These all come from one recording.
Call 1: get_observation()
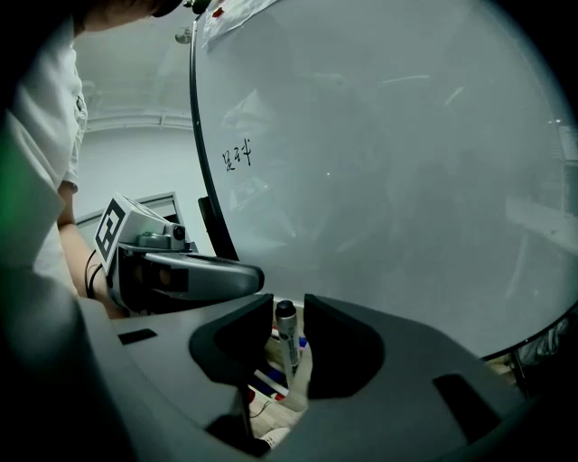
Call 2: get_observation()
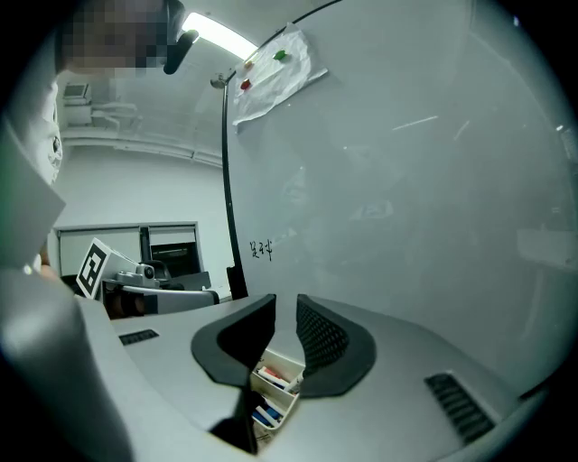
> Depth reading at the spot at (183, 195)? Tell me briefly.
1838 mm.
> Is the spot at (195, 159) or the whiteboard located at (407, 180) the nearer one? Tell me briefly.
I'd say the whiteboard located at (407, 180).
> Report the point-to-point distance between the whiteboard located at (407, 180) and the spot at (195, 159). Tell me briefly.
~2600 mm
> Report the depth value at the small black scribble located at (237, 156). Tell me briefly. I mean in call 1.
136 mm.
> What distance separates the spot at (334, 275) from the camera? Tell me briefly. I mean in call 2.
136 mm or so.
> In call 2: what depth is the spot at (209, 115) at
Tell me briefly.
1745 mm, roughly.
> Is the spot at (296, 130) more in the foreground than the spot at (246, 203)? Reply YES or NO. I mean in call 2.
YES
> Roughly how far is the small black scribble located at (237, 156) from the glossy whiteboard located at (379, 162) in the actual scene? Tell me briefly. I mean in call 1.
It's about 138 mm.
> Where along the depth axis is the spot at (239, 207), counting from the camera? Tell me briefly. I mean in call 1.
Maybe 157 mm.
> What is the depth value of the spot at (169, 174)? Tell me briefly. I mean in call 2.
It's 1680 mm away.
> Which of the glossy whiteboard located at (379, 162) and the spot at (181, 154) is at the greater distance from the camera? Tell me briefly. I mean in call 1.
The spot at (181, 154), I'd say.
